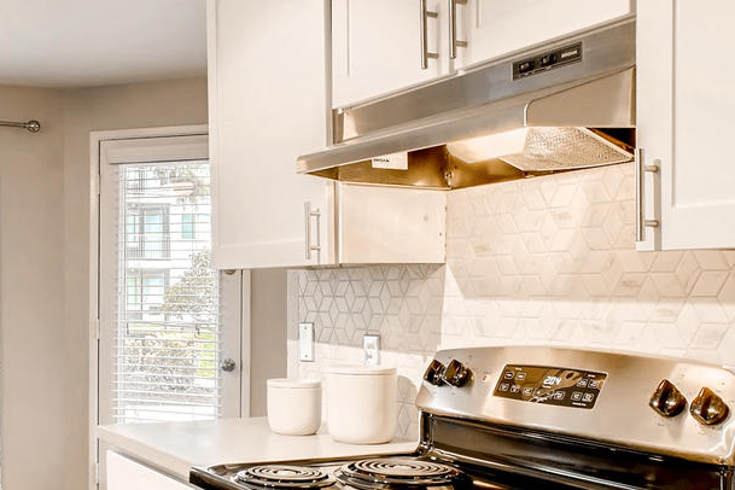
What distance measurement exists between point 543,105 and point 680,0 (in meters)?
0.22

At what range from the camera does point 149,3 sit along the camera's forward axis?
3.51m

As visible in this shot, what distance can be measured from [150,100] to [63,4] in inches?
52.9

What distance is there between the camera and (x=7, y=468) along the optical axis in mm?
4551

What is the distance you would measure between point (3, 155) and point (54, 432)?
153cm

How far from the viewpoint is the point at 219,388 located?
4.70 m

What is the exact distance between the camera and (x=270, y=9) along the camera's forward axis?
2.41m

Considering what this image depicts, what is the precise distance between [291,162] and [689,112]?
42.4 inches

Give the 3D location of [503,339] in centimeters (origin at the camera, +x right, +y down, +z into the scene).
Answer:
(29, 22, 217)

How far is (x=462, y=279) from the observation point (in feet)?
7.60

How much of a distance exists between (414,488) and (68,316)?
3.44m

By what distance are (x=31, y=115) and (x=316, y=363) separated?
2.73 meters

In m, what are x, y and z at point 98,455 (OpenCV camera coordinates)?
(-1.44, 1.13, 4.71)

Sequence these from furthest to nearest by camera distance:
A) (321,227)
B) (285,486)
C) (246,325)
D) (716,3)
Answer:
(246,325) > (321,227) > (285,486) > (716,3)

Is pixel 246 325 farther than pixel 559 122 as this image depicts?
Yes

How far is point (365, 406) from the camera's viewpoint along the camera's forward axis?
7.45 ft

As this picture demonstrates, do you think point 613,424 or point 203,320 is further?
point 203,320

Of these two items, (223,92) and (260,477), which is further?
(223,92)

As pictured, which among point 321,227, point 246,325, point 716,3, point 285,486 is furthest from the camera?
point 246,325

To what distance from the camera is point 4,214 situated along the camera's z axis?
461 centimetres

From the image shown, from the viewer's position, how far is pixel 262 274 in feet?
15.6

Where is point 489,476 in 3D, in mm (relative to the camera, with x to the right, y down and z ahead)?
(237, 478, 1967)

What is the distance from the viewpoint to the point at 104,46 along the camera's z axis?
407 centimetres
